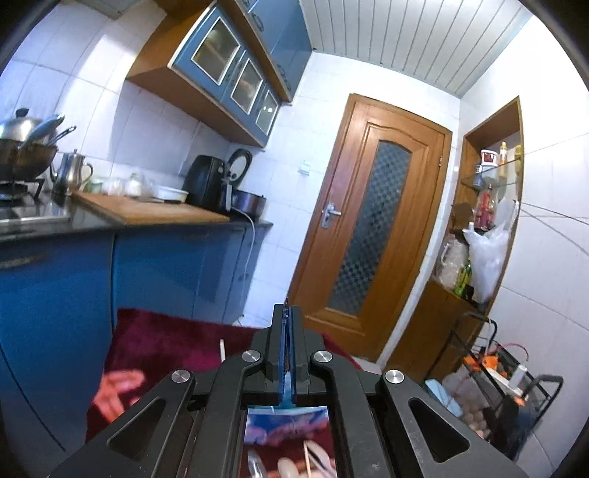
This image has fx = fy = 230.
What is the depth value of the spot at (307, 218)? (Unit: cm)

159.2 centimetres

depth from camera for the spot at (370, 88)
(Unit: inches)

53.5 inches

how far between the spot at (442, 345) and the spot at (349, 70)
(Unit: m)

2.045 metres

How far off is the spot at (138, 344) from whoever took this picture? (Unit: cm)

35.1 centimetres

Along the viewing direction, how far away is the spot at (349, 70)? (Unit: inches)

53.9 inches

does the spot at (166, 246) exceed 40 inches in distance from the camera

Nope

